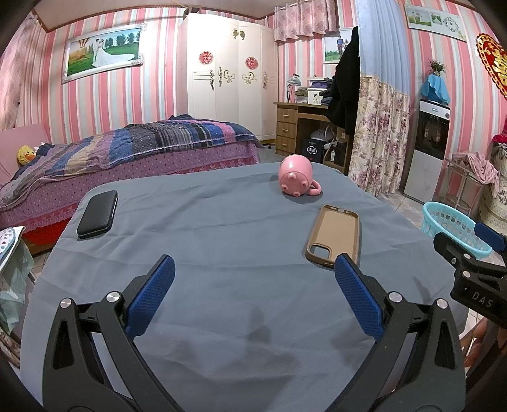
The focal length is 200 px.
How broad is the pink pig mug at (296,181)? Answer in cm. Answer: 8.1
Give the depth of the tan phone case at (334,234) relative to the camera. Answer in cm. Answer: 29.2
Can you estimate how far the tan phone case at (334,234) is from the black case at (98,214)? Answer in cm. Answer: 44.6
